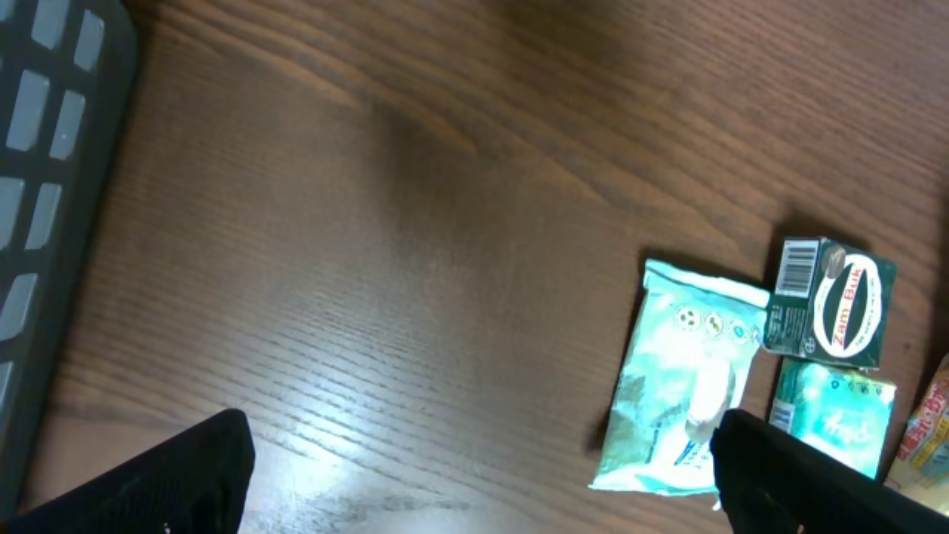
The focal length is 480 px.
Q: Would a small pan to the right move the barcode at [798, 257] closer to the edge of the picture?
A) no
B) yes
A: A)
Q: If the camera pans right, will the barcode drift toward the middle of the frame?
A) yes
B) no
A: A)
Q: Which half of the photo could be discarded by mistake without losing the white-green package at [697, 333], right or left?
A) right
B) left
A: B)
